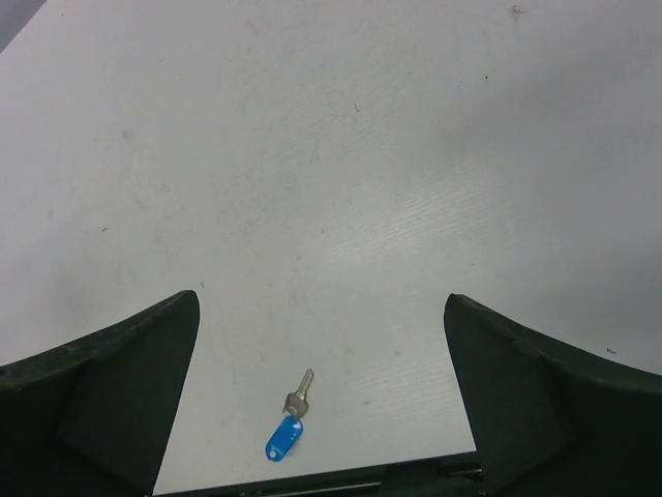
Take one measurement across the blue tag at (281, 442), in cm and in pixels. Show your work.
True size ≈ 4.9 cm
Edge pixels: (270, 460), (296, 420)
Size in pixels = √((296 − 270)² + (460 − 420)²) = 48 px
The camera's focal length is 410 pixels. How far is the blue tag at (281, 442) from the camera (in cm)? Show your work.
Distance from the camera = focal length × true size / size in pixels = 410 × 4.9 / 48 = 41.9 cm
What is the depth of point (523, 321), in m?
0.31
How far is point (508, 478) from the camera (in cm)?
9.8
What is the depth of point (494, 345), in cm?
10.6
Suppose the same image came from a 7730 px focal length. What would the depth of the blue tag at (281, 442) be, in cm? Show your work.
Distance from the camera = focal length × true size / size in pixels = 7730 × 4.9 / 48 = 789.1 cm
